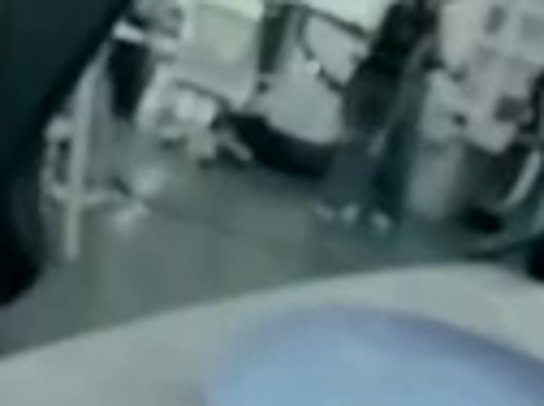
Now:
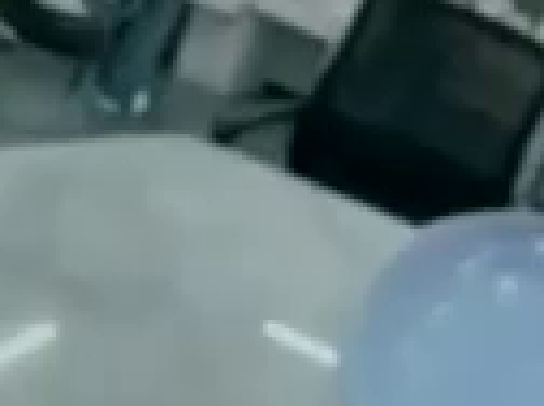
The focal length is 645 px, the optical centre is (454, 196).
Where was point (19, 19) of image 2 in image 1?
[255, 141]
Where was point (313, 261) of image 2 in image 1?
out of view
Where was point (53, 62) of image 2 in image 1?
[286, 181]
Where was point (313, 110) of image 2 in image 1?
out of view
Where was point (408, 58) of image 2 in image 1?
out of view
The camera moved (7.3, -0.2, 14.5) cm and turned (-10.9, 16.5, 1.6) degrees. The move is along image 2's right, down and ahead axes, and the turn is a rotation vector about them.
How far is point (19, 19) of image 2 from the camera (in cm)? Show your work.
In image 1: (255, 141)
Lens distortion: too large to triangulate
Estimated depth ≈ 286.2 cm
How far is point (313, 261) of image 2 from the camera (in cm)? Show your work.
In image 1: out of view, so can't triangulate
Estimated depth ≈ 42.5 cm
